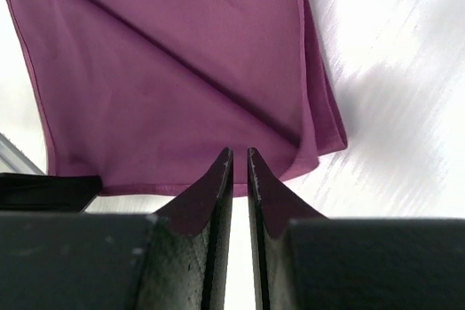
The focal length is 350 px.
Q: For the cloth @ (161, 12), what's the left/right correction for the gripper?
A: Close to 0.054 m to the left.
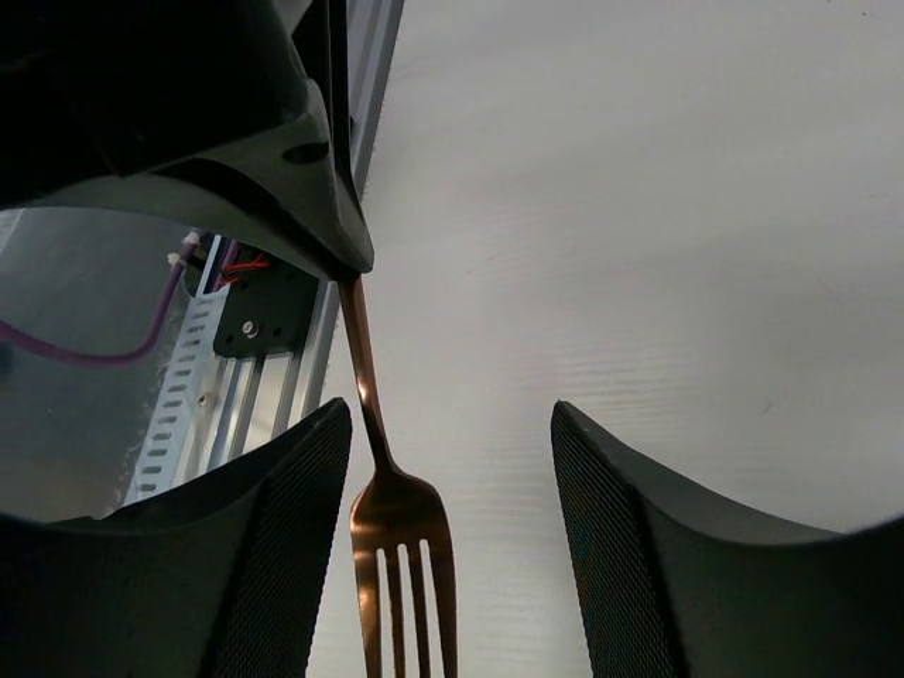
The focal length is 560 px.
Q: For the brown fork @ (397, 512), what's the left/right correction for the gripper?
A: Close to 0.012 m to the left.
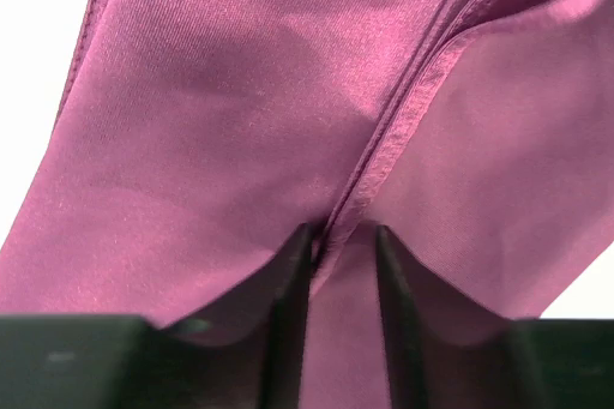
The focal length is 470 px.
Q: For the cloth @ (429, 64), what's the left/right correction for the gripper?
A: Close to 0.024 m to the right.
